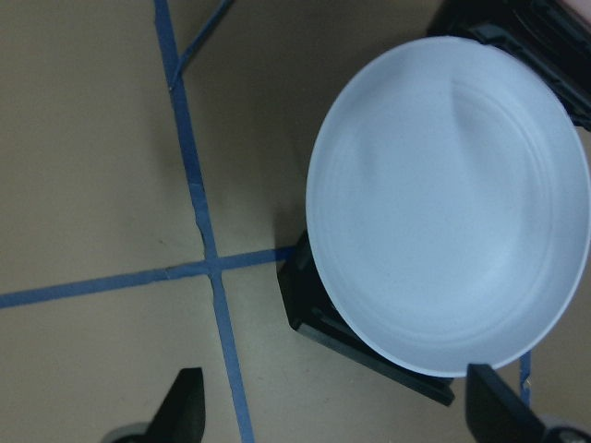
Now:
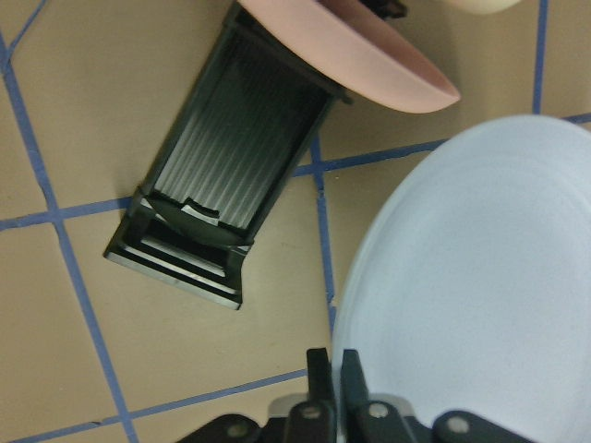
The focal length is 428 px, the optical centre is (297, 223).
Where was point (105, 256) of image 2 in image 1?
[295, 326]
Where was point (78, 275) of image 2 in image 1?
[230, 341]
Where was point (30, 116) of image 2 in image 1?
[198, 141]
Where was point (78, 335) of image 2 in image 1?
[220, 416]
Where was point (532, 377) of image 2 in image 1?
out of view
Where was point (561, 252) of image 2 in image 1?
out of view
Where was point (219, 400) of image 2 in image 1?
out of view
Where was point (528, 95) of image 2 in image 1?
out of view
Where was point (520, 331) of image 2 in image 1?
out of view
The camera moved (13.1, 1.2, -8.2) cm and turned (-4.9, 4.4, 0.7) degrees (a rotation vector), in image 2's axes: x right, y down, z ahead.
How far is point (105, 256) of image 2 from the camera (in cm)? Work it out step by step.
In image 1: (295, 326)
Lens distortion: small
With the camera's turn undone = (295, 326) rotated by (4.9, -4.4, -0.7) degrees = (263, 288)
Parallax in x = 263 − 105 = 158 px
Pixels from centre = 263 − 297 = -34 px
Depth = (focal length × move right − pixels from centre × move ahead) / parallax = (428 × 13.1 − (-34) × (-8.2)) / 158 = (5606.8 − 278.8) / 158 = 5328 / 158 = 33.7 cm
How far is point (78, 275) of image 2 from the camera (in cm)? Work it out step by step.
In image 1: (230, 341)
Lens distortion: small
With the camera's turn undone = (230, 341) rotated by (4.9, -4.4, -0.7) degrees = (199, 305)
Parallax in x = 199 − 78 = 121 px
Pixels from centre = 199 − 297 = -98 px
Depth = (focal length × move right − pixels from centre × move ahead) / parallax = (428 × 13.1 − (-98) × (-8.2)) / 121 = (5606.8 − 803.6) / 121 = 4803.2 / 121 = 39.7 cm
